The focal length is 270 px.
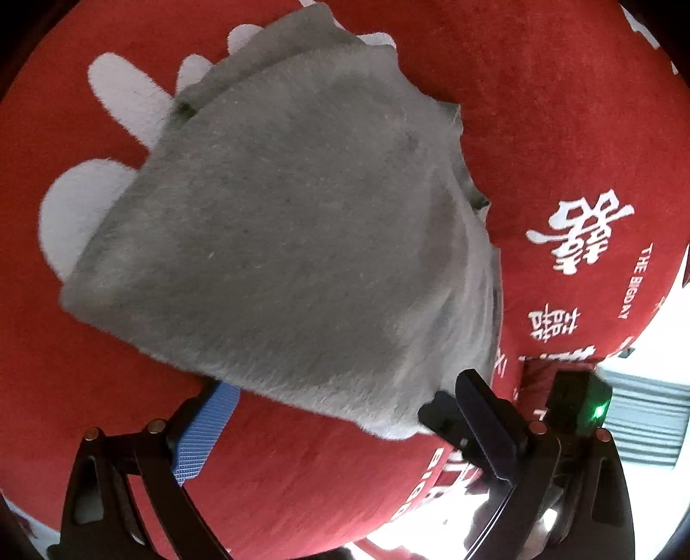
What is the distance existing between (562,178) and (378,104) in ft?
0.78

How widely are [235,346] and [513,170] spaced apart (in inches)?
12.59

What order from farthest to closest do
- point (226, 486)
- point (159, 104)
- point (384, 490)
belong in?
point (384, 490)
point (226, 486)
point (159, 104)

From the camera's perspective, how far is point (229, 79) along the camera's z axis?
0.08 metres

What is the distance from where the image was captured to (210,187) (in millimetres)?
88

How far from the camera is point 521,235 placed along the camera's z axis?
0.32 m

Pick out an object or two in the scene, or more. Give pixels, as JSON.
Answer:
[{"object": "red cloth", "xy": [581, 150]}]

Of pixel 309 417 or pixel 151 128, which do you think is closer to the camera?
pixel 151 128

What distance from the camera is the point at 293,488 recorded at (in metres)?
0.14

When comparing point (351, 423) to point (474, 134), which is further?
point (474, 134)

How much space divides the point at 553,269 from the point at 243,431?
0.49 metres

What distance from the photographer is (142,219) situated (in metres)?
0.07

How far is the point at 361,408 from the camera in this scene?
0.14 meters

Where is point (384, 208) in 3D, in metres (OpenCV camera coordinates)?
(0.021, -0.049, 0.151)

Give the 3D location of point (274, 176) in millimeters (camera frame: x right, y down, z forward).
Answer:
(-33, -51, 106)

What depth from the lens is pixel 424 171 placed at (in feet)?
0.58

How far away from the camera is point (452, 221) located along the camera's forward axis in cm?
20.3

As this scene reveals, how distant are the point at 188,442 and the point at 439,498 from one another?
56.5cm
